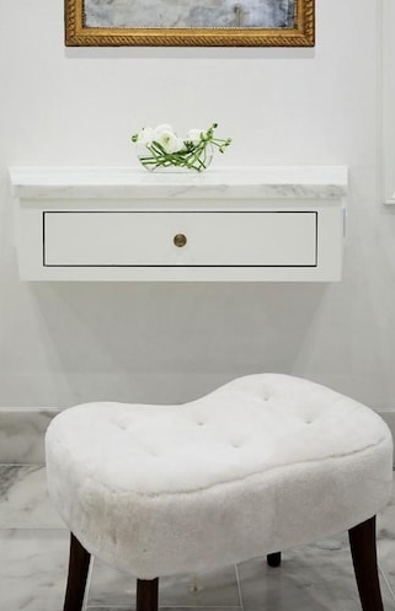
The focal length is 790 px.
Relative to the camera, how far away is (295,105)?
7.35ft

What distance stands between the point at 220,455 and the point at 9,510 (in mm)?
943

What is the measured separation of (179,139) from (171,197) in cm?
26

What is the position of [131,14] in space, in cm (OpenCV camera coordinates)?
(-19, -83, 216)

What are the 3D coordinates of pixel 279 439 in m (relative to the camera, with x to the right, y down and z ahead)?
(0.14, 0.23, 1.43)

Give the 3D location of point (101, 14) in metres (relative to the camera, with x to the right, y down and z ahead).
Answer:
(-0.27, -0.83, 2.16)

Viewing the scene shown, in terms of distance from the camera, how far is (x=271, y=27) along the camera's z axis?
2.19 m

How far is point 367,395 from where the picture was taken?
2409 mm

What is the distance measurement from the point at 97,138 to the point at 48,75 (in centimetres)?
23

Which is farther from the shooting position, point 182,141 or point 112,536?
point 182,141

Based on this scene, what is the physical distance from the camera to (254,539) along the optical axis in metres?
1.34

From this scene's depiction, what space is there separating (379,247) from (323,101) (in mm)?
460

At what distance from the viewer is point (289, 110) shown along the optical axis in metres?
2.24

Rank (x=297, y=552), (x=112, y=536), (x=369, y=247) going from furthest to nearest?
(x=369, y=247) → (x=297, y=552) → (x=112, y=536)

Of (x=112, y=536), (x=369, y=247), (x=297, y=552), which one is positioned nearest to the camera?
(x=112, y=536)

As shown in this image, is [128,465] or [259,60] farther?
[259,60]

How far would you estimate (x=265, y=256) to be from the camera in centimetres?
201

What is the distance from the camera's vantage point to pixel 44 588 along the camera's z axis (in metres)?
1.76

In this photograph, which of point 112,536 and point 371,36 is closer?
point 112,536

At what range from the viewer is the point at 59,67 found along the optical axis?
2186 millimetres

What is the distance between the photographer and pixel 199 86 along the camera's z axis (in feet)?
7.27

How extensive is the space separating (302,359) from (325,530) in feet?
3.23

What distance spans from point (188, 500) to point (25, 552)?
78 centimetres
